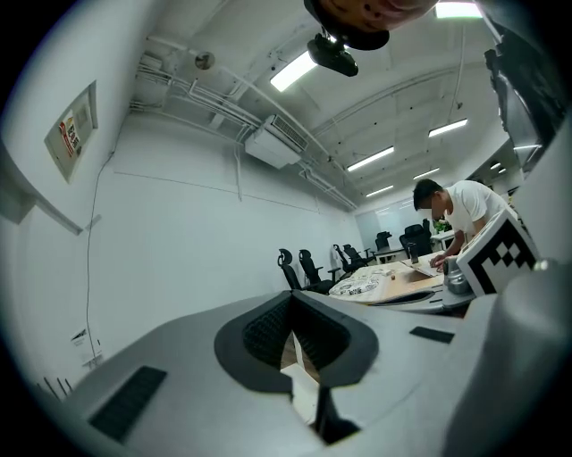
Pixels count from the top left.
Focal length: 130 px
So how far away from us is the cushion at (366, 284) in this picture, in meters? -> 0.788 meters
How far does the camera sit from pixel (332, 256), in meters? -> 3.463 meters
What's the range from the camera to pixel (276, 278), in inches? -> 75.5 inches
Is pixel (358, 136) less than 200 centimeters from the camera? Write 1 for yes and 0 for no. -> 0
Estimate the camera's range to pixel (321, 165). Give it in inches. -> 149.0 inches
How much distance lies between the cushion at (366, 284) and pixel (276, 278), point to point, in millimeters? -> 1379 millimeters
